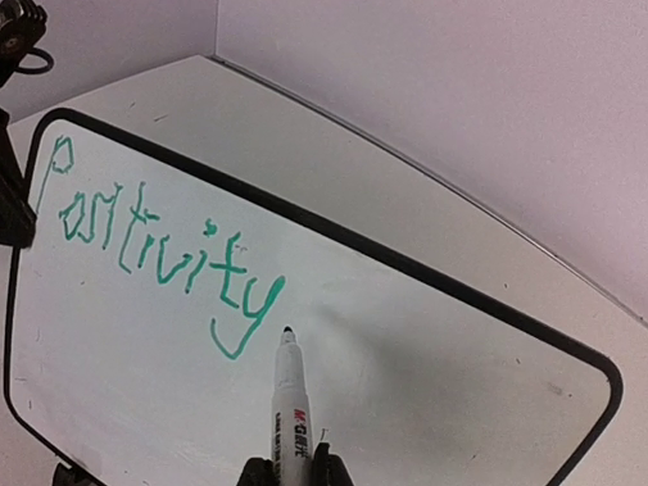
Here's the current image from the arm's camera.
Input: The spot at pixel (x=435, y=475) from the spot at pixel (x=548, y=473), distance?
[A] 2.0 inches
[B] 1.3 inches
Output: [A] 2.0 inches
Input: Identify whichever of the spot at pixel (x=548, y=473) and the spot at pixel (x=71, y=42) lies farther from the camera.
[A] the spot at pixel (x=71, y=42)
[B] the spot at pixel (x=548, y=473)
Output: [A] the spot at pixel (x=71, y=42)
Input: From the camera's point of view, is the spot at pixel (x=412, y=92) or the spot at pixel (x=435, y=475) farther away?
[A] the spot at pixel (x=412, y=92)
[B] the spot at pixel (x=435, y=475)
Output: [A] the spot at pixel (x=412, y=92)
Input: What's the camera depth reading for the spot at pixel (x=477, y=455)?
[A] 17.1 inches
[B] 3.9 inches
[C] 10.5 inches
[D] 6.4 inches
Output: [D] 6.4 inches
